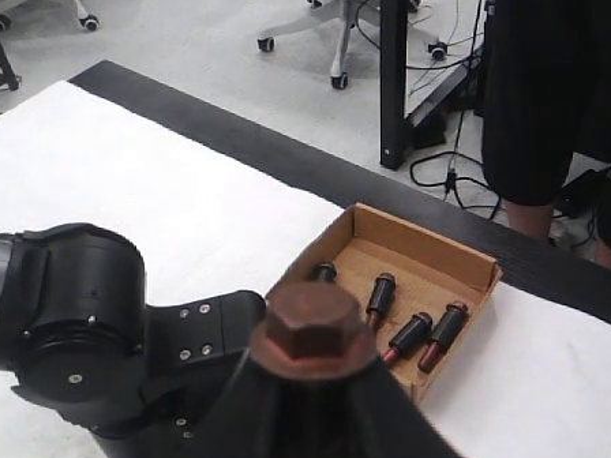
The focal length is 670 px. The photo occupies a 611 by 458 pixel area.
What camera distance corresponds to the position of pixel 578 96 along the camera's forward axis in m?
1.026

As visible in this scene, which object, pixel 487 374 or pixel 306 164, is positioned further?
pixel 306 164

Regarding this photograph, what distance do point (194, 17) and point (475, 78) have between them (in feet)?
3.798

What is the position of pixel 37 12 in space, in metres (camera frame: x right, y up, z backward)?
(-1.077, 0.870, -2.691)

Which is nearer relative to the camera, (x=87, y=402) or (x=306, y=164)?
(x=87, y=402)

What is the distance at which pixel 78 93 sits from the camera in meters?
0.926

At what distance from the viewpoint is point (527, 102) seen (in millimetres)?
1049

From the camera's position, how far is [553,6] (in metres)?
0.927

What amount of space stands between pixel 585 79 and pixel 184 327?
0.849 metres

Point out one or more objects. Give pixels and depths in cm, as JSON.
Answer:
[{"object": "box", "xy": [424, 244], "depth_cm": 64.3}, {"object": "bolt", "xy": [314, 330], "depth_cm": 9.9}]

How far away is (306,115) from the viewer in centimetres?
206.3

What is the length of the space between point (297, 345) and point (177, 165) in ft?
2.365

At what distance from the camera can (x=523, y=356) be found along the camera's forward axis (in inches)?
22.79

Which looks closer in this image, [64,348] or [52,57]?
[64,348]

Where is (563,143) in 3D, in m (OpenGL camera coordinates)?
(0.424, 0.140, -1.094)

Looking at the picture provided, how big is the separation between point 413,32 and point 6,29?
62.02 inches

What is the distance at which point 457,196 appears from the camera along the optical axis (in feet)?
5.499

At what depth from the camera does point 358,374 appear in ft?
0.336
